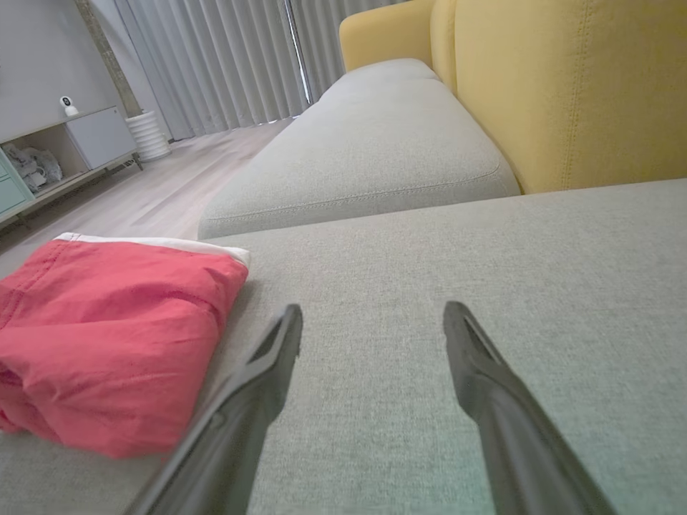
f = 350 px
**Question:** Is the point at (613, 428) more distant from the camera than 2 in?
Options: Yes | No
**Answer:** Yes

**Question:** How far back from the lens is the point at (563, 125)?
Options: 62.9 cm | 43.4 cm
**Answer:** 43.4 cm

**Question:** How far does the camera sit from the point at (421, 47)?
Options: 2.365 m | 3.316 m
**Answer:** 2.365 m

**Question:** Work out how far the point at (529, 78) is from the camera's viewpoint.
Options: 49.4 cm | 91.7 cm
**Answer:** 49.4 cm

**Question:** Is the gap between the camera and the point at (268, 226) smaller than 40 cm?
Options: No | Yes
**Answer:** No

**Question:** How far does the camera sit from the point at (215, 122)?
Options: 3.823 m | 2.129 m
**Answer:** 3.823 m

